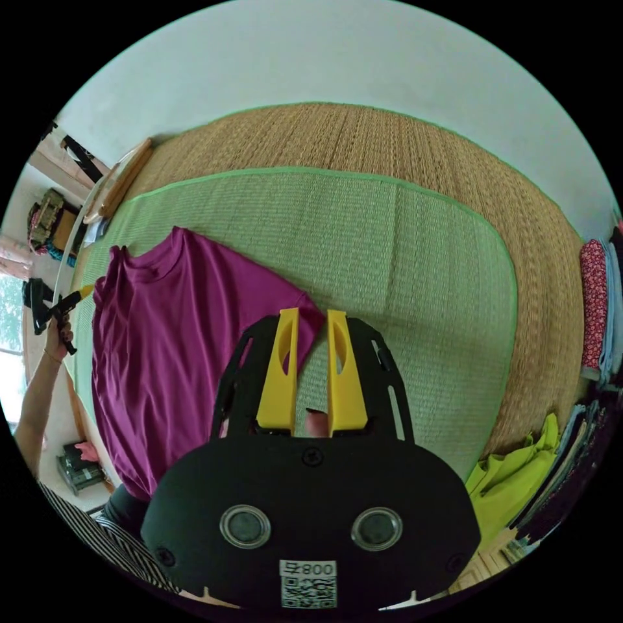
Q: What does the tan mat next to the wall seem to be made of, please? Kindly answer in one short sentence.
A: It seems to be made of woven straw or reed.
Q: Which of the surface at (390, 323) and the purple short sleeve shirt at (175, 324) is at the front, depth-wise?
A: surface at (390, 323)
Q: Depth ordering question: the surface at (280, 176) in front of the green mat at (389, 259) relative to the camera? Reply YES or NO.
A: NO
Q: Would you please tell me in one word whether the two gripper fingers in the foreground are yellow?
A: Yes
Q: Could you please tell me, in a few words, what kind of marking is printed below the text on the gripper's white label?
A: A square QR code
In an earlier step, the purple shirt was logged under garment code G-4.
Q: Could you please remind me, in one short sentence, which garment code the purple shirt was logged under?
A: The purple shirt was logged under garment code G-4.
